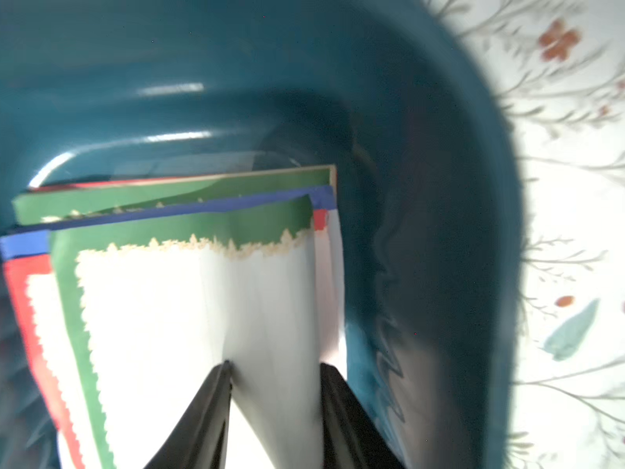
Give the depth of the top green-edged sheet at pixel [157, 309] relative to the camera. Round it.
10cm
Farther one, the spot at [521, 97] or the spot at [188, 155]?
The spot at [521, 97]
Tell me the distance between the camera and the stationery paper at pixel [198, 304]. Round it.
10cm
